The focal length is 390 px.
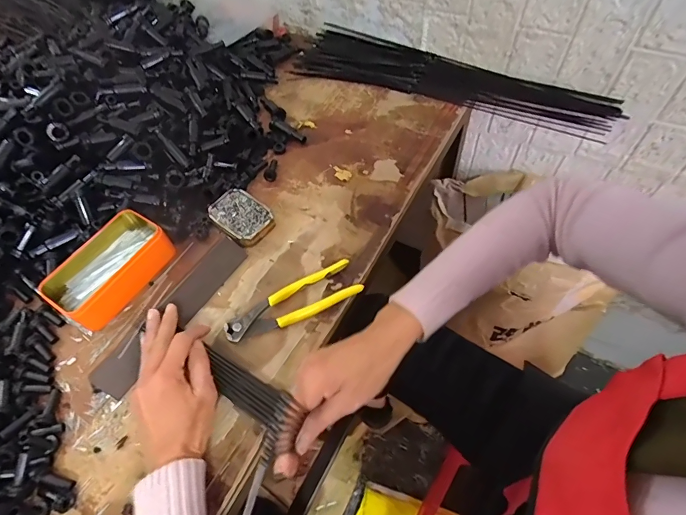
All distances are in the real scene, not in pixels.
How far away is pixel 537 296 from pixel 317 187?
1.342ft

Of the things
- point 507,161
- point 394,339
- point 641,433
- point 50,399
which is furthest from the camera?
point 507,161

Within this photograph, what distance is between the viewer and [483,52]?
2.018 ft

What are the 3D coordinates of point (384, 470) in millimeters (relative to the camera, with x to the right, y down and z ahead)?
(107, 550, 1010)

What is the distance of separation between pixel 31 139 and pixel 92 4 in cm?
36.8

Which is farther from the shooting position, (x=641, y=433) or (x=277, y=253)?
(x=277, y=253)

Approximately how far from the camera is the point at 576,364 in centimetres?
109.8

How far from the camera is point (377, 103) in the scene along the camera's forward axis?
0.644 metres

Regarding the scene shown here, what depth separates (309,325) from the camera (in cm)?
45.8

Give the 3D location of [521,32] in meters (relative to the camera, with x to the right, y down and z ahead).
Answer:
(0.261, -0.330, 0.572)

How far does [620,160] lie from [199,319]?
2.314 feet

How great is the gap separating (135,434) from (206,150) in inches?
15.05

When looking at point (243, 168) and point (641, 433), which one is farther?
point (243, 168)

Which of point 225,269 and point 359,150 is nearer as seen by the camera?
point 225,269

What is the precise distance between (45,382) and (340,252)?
1.209 feet

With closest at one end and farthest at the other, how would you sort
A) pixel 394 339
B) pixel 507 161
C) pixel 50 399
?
1. pixel 394 339
2. pixel 50 399
3. pixel 507 161

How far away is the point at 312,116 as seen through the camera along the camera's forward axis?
644 millimetres

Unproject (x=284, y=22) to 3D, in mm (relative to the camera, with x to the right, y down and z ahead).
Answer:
(-113, -456, 758)

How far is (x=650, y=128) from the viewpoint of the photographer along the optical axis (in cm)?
59.7

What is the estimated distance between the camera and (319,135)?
0.614 m

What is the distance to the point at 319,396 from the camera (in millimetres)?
338

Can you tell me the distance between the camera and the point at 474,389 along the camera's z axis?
474 millimetres

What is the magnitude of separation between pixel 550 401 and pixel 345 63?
1.990ft
